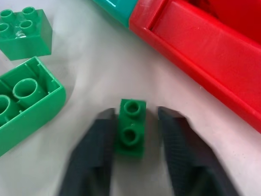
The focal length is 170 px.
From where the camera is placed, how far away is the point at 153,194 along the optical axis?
0.270ft

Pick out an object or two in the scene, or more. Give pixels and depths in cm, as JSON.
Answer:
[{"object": "tiny green block", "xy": [131, 127], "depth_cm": 9.2}]

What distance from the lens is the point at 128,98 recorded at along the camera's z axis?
0.112 meters

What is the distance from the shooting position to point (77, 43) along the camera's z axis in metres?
0.136

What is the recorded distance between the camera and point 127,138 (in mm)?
91

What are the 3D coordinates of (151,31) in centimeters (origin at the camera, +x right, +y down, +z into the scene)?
(1.2, -3.7, 9.3)

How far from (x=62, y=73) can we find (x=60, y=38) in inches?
1.44

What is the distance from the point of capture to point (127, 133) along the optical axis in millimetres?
92

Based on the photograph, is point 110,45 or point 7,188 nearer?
point 7,188

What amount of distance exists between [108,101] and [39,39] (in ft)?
0.215

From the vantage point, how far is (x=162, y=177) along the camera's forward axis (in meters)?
0.086

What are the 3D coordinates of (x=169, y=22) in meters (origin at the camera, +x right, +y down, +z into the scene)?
(0.020, -0.039, 0.088)

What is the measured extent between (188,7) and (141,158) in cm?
8.1

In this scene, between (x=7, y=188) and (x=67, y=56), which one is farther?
(x=67, y=56)

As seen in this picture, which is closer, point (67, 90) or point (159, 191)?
point (159, 191)

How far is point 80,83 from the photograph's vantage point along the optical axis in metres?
0.118

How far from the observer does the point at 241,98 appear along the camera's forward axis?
3.05 inches

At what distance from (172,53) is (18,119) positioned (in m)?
0.086
